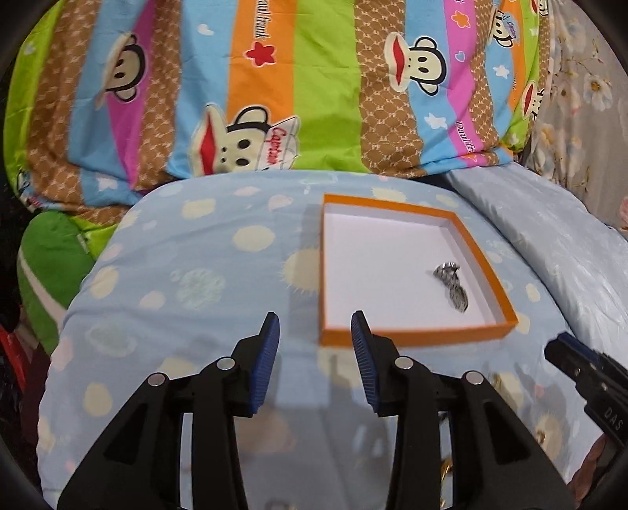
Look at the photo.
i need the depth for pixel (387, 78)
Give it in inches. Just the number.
17.4
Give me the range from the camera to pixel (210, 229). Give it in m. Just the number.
0.288
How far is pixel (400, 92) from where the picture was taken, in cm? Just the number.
46.4
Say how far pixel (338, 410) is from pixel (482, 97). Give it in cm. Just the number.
88.8
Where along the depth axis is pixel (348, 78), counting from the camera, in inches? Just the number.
16.4
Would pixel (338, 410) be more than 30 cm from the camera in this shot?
No
